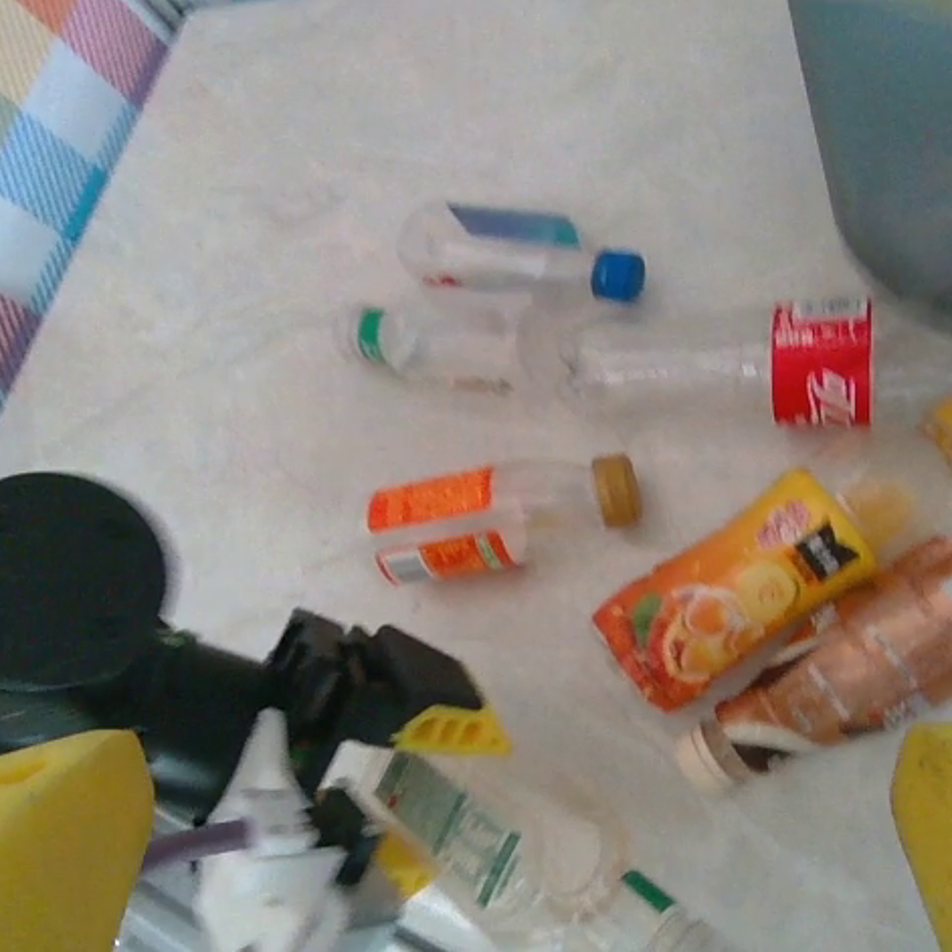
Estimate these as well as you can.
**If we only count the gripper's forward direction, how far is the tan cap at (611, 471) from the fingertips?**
314 millimetres forward.

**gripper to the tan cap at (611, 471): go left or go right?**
Right, judging by the image.

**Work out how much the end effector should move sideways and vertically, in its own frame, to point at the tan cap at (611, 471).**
It's 53 millimetres right and 117 millimetres down.

